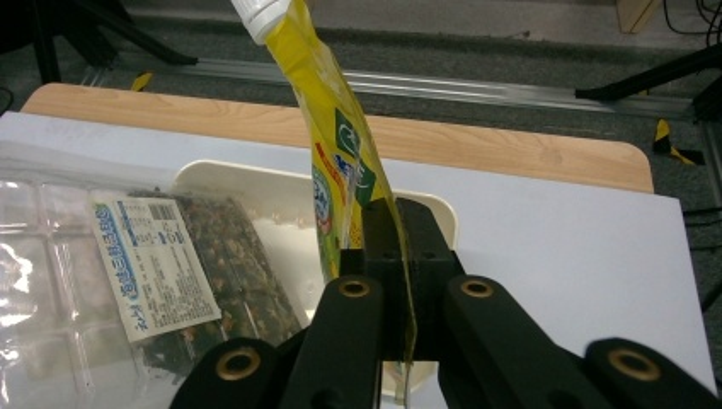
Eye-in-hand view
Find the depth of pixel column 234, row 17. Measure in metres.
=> Close to 1.400 m.
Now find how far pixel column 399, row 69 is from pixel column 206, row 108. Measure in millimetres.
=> That's roughly 913 mm.
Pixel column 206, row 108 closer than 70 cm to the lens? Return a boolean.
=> True
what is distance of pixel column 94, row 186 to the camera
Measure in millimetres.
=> Around 229 mm.
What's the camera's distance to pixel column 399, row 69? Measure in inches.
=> Roughly 49.6 in from the viewpoint.
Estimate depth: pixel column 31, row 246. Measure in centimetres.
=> Maybe 18.3 cm.
